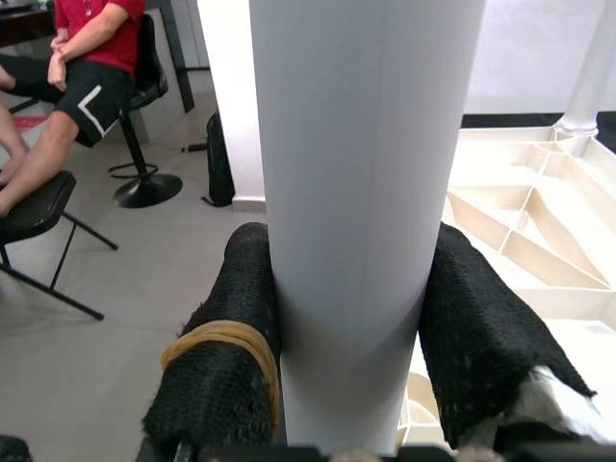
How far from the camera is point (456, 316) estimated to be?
0.065 metres

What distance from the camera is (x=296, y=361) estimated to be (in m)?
0.084

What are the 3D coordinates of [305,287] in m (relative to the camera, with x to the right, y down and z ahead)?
(0.000, 0.011, 0.069)

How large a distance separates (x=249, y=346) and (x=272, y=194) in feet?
0.082

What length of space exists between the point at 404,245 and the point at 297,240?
18mm

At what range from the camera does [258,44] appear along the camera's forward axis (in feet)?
0.196

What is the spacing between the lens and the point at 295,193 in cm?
6.2

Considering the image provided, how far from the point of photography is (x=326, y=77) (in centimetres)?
5.4

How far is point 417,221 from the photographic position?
0.063 metres

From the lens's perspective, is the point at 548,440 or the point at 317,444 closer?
the point at 548,440

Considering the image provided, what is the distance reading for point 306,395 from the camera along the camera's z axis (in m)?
0.088

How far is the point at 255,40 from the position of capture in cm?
6.0

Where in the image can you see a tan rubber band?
(226, 331)

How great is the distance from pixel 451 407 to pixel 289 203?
43 millimetres

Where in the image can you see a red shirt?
(91, 59)

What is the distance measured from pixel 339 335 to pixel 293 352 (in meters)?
0.015

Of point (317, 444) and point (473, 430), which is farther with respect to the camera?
point (317, 444)

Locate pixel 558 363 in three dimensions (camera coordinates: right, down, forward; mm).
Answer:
(39, 21, 60)
